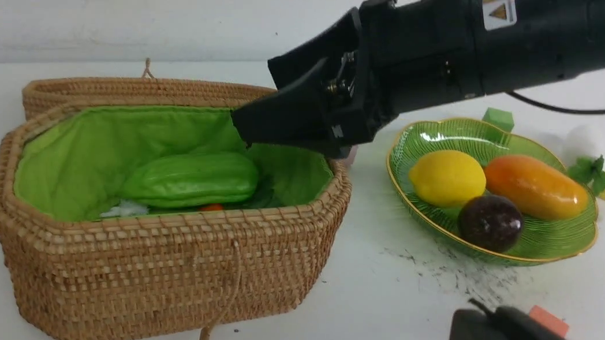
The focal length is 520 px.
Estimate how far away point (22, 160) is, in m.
0.381
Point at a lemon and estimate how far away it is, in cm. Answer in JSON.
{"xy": [445, 174], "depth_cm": 55.7}
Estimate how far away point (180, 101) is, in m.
0.488
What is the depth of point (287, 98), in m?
0.309
